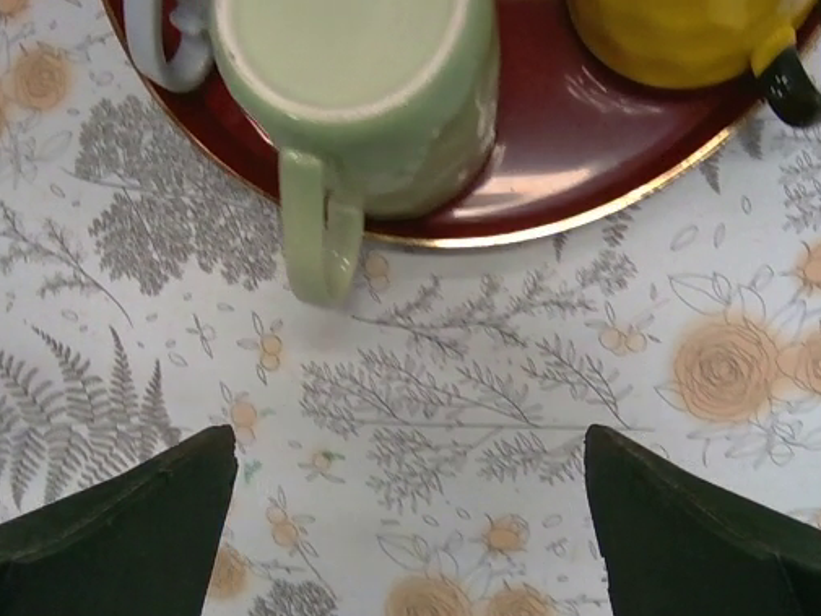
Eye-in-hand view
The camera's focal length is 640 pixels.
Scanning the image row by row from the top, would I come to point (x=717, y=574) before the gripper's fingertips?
no

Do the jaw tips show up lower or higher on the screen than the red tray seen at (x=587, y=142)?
lower

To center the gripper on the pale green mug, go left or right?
left

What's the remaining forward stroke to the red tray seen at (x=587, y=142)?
14.8 centimetres

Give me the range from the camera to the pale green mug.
17.2 centimetres

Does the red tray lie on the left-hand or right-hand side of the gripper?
right

